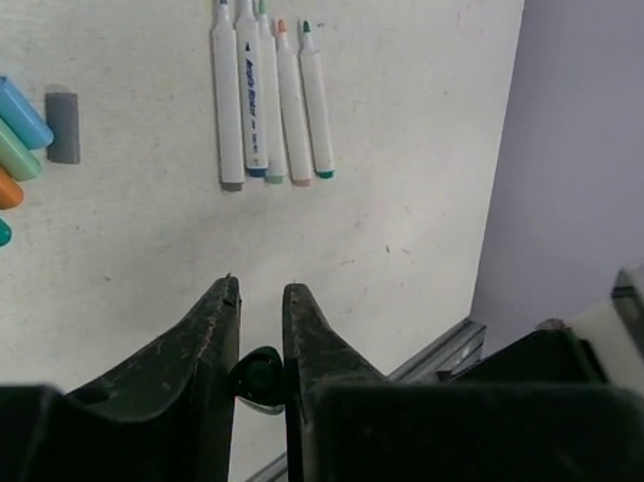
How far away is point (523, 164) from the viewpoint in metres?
0.770

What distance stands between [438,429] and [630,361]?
238 millimetres

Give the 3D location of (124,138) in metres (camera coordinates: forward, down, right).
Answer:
(0.272, -0.050, -0.097)

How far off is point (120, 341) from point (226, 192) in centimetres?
10.7

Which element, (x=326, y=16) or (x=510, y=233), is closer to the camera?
(x=326, y=16)

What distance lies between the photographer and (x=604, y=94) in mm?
702

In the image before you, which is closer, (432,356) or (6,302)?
(6,302)

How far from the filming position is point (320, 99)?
0.377 meters

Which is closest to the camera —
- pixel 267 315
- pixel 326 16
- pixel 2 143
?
pixel 2 143

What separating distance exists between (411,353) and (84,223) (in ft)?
1.568

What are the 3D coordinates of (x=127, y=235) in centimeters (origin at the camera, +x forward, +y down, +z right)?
(28.9, -0.3, -10.1)

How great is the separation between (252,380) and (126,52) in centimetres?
19.9

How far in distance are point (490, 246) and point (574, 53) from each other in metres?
0.273

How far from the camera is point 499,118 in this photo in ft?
2.339

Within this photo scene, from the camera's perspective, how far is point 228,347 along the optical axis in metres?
0.113

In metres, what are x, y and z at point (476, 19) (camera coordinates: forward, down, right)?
(0.584, -0.227, 0.157)

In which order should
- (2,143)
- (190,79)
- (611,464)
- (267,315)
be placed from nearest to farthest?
(611,464) < (2,143) < (190,79) < (267,315)

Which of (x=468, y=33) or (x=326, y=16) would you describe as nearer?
(x=326, y=16)

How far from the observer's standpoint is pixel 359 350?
0.551 m

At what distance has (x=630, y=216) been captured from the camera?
2.361ft

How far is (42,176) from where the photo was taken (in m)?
0.242

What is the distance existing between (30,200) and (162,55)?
3.83 inches

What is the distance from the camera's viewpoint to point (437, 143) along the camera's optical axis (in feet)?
1.900
